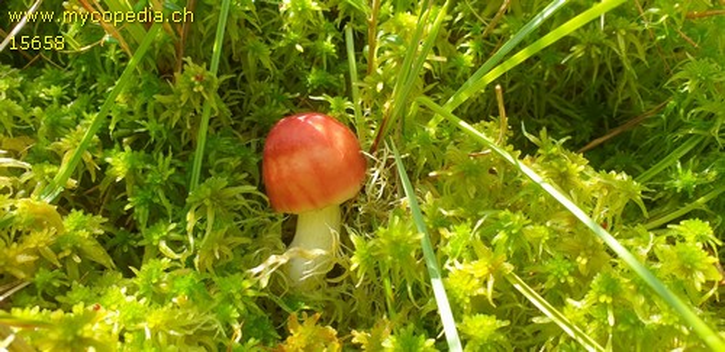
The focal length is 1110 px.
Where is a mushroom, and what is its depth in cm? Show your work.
Pixel: (312, 186)
Edges: (311, 284), (312, 112)
Apparent size = √((312 − 311)² + (284 − 112)²) = 172 px
True size ≈ 5.0 cm
Depth = focal length × true size / apparent size = 1110 × 5.0 / 172 = 32.3 cm
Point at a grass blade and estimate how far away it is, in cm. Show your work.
Pixel: (97, 119)
Edges: (47, 200), (158, 23)
Apparent size = √((158 − 47)² + (200 − 23)²) = 209 px
True size ≈ 5.9 cm
Depth = focal length × true size / apparent size = 1110 × 5.9 / 209 = 31.3 cm
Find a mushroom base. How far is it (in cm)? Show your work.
Pixel: (313, 245)
Edges: (297, 286), (331, 206)
Apparent size = √((331 − 297)² + (286 − 206)²) = 87 px
True size ≈ 2.6 cm
Depth = focal length × true size / apparent size = 1110 × 2.6 / 87 = 33.2 cm
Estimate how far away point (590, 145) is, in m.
0.357
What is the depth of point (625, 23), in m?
0.349
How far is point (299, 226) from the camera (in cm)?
33.4
